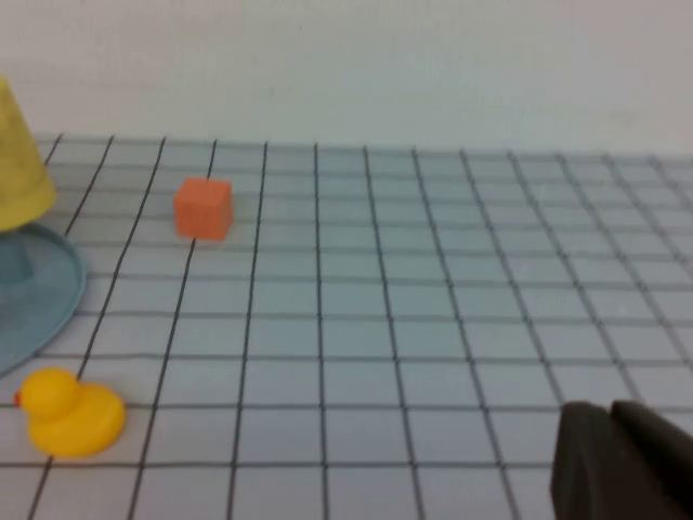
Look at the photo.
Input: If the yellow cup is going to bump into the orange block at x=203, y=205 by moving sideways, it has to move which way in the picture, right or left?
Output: Right.
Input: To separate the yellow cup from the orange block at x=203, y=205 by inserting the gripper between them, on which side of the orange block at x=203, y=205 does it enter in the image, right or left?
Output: Left.
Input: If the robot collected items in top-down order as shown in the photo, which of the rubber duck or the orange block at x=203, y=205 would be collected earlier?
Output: The orange block.
